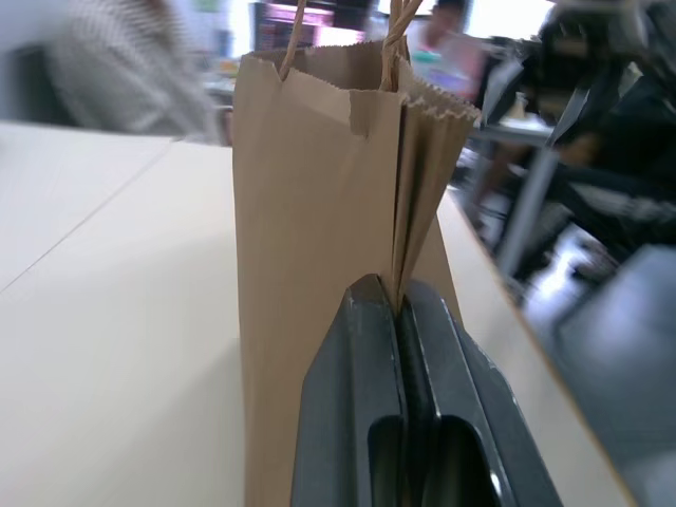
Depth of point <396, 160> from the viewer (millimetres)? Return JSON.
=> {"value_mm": 74}
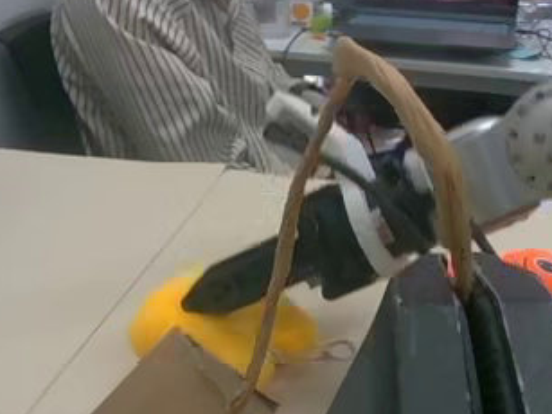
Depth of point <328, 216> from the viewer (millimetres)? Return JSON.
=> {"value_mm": 381}
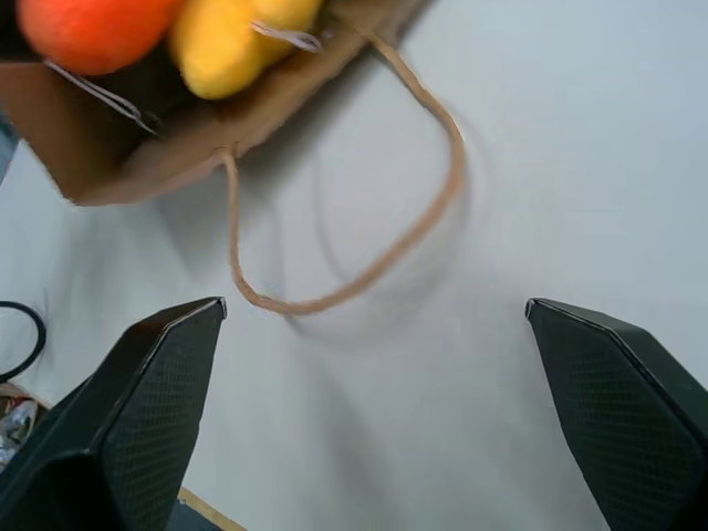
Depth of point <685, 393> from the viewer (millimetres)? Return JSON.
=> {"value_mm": 61}
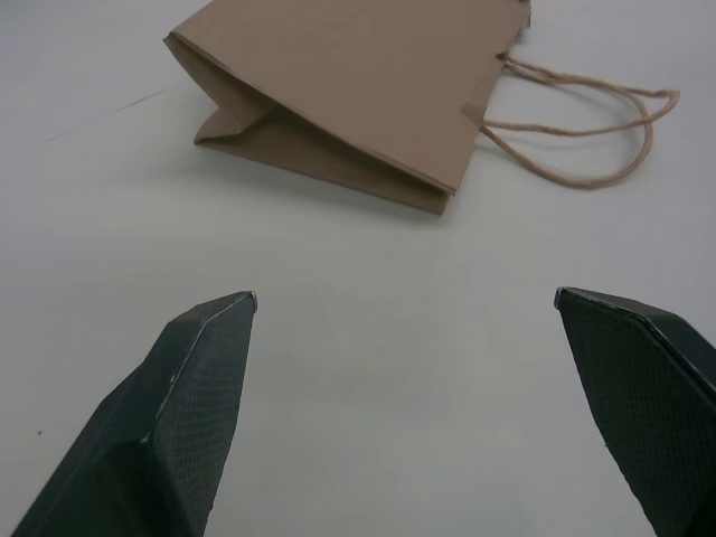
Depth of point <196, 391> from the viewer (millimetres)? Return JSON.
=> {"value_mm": 67}
